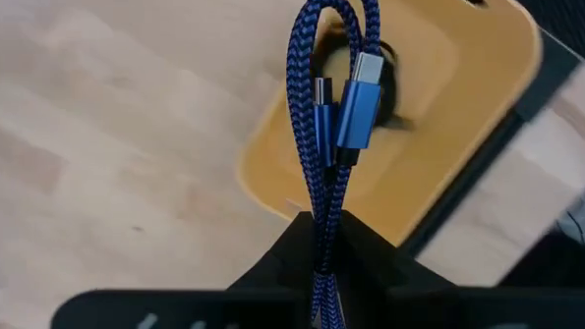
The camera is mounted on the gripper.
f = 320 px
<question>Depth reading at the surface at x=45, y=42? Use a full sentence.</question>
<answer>From the viewpoint of this photo, the surface at x=45, y=42 is 10.9 inches away.</answer>
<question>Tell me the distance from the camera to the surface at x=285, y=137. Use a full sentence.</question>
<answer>The surface at x=285, y=137 is at a depth of 11.8 inches.</answer>
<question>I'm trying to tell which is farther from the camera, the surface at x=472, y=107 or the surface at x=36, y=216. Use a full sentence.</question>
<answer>Given the surface at x=472, y=107 and the surface at x=36, y=216, the farther one from the lens is the surface at x=36, y=216.</answer>
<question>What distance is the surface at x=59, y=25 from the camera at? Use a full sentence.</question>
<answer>The camera's distance to the surface at x=59, y=25 comes out to 10.8 inches.</answer>
